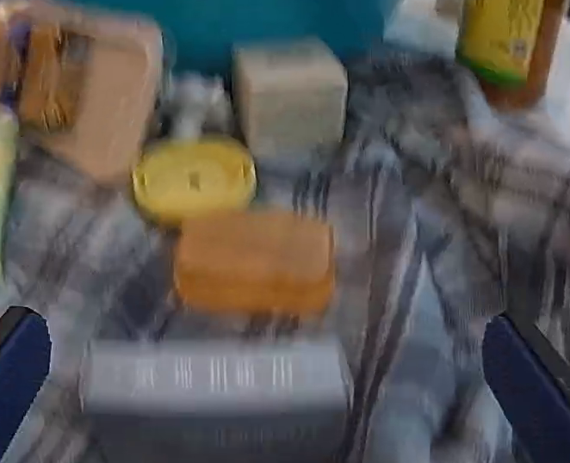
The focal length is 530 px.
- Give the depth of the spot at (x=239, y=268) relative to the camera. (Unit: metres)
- ~0.194 m
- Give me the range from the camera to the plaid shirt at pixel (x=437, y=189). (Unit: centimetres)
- ~25.2 cm
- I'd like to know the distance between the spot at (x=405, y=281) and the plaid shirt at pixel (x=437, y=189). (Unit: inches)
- ~3.4 in
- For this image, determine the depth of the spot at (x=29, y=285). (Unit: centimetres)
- ~20.1 cm
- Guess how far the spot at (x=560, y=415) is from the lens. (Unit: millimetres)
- ~76 mm
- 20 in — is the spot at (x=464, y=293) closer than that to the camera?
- yes
